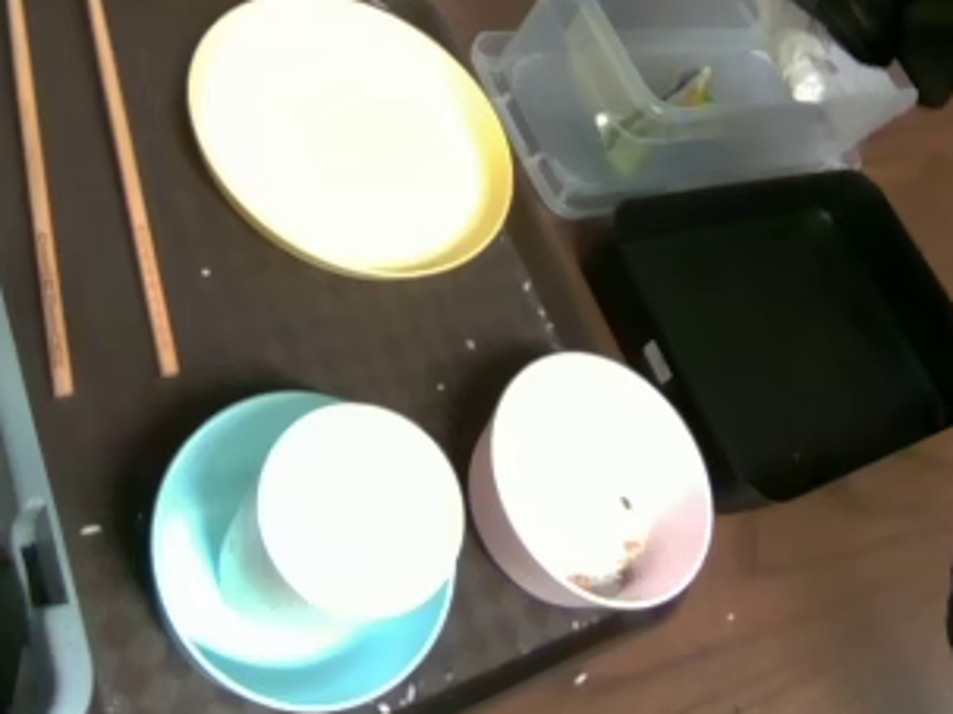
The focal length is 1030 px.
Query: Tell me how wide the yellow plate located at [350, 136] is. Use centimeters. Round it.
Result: 18
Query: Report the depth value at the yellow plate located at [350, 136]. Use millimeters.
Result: 559
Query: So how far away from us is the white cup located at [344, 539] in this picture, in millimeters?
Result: 347
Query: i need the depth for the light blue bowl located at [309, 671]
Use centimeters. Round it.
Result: 39
